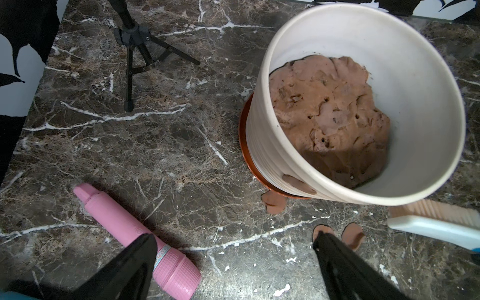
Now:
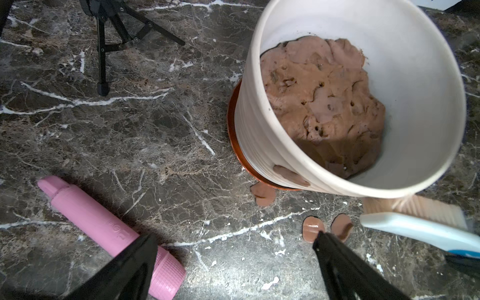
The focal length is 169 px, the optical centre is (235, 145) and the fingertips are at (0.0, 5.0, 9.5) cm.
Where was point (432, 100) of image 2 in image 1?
[435, 112]
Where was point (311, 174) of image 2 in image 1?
[317, 183]
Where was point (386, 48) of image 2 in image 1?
[387, 65]
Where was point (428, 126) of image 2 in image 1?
[431, 137]
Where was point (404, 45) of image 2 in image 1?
[404, 62]
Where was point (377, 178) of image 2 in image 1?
[384, 186]
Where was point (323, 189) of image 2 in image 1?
[330, 197]
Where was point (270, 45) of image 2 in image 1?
[278, 64]
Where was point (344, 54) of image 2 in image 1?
[348, 70]
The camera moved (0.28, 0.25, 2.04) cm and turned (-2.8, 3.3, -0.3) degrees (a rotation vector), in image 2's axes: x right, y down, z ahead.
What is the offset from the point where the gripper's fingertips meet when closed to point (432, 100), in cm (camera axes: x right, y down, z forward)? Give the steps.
In image 1: (435, 112)
Lens distortion: small
Corrected for the turn = (435, 112) rotated by (2.8, -3.3, 0.3) degrees = (415, 107)
Disparity in x = 415 - 432 = -17 px
Pixels from centre = 415 - 235 = 180 px
Depth = (focal length * move right - pixels from centre * move ahead) / disparity = (169 * 0.28 - 180 * 2.04) / (-17) = (47.32 - 367.2) / (-17) = -319.88 / (-17) = 18.8 cm
Right of the camera ≈ 22.1 cm
Down from the camera ≈ -4.7 cm
Offset = (right, down, depth) - fingertips = (22.1, -4.7, 18.8) - (0.0, 5.0, 9.5) = (22.1, -9.7, 9.3) cm
Is that point where the fingertips would close? no
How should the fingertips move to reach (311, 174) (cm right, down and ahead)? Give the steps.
In image 1: (317, 183)
Lens distortion: small
Corrected for the turn = (317, 183) rotated by (2.8, -3.3, 0.3) degrees = (304, 174)
Disparity in x = 304 - 311 = -7 px, too small to triangulate
Depth by eye ≈ 11.7 cm
Right of the camera = (x - centre x) * depth / focal length = (311 - 235) * 11.7 / 169 = 5.3 cm
Down from the camera = (y - centre y) * depth / focal length = (174 - 145) * 11.7 / 169 = 2.0 cm
Offset = (right, down, depth) - fingertips = (5.3, 2.0, 11.7) - (0.0, 5.0, 9.5) = (5.3, -3.0, 2.2) cm
Is that point where the fingertips would close? no
